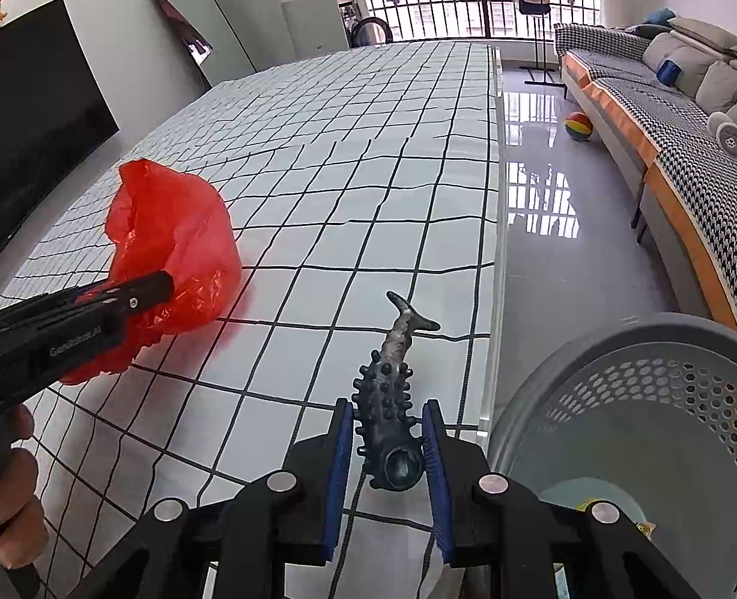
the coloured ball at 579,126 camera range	1685 millimeters
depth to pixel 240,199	340 millimeters
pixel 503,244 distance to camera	221 millimeters
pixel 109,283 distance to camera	175 millimeters
